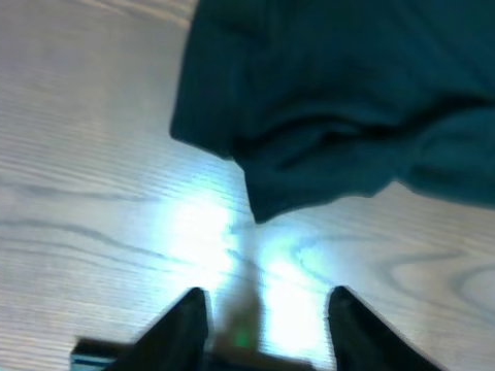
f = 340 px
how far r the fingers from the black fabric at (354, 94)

About 0.289m

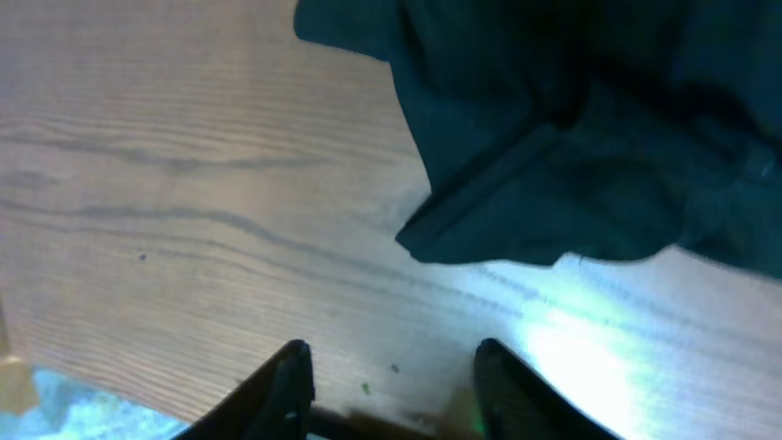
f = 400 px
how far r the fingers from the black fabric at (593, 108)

About 0.176m

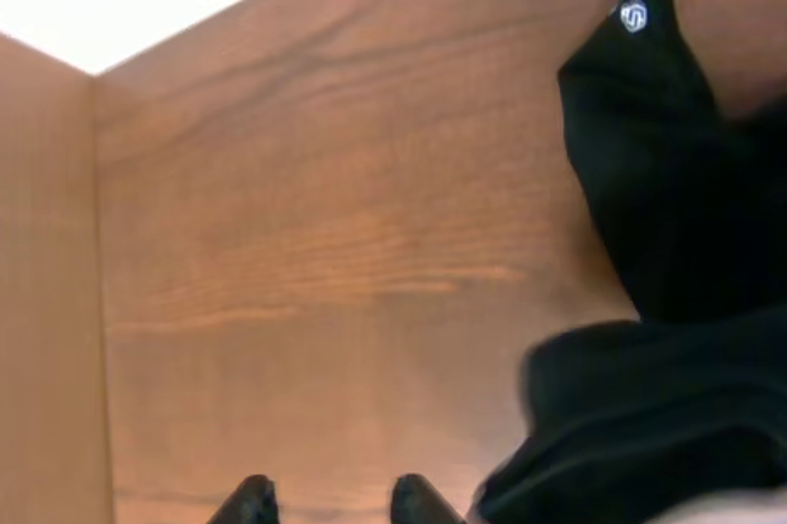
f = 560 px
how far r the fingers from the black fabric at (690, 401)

About 0.364m

